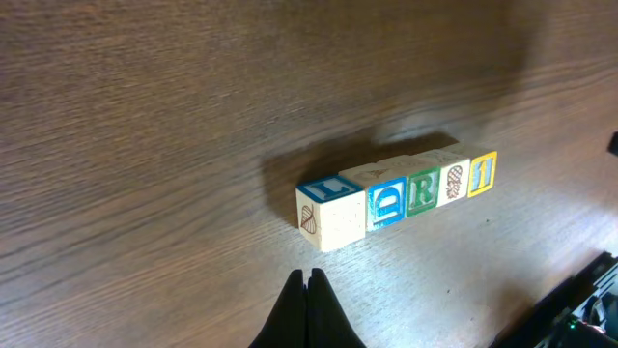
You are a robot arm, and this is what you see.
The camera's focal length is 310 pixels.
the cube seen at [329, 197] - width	0.039 m
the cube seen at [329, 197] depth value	0.169 m
